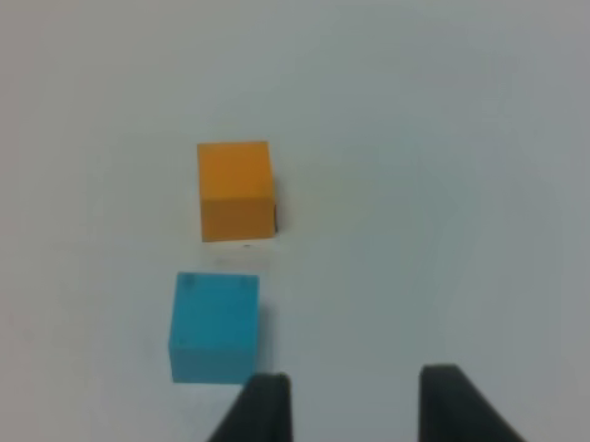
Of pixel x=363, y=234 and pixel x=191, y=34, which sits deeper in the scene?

pixel x=191, y=34

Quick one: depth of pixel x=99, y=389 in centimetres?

37.2 centimetres

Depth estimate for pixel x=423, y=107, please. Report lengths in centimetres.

51.1 centimetres

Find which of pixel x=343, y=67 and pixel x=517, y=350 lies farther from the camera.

pixel x=343, y=67

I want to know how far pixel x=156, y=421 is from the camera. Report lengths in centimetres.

36.3 centimetres

